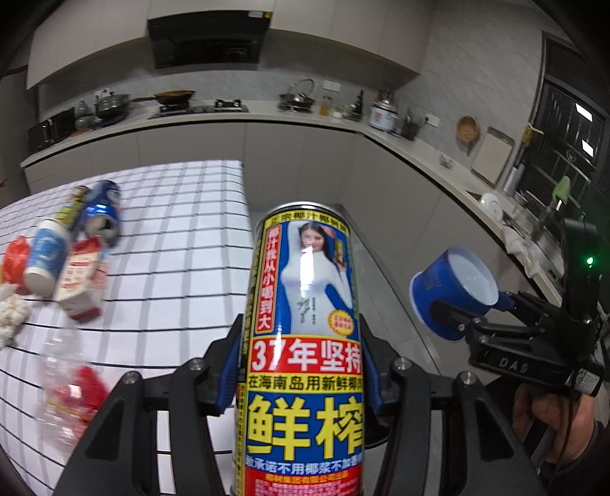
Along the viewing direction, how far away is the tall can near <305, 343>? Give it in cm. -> It's 7.6 cm away.
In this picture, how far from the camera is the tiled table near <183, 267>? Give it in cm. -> It's about 24.8 cm away.
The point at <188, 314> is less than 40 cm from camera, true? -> yes
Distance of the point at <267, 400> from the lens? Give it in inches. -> I'd say 2.6 in.
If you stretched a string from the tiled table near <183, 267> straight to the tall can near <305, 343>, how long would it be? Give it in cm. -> Close to 21.9 cm.
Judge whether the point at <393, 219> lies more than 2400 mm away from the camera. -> no
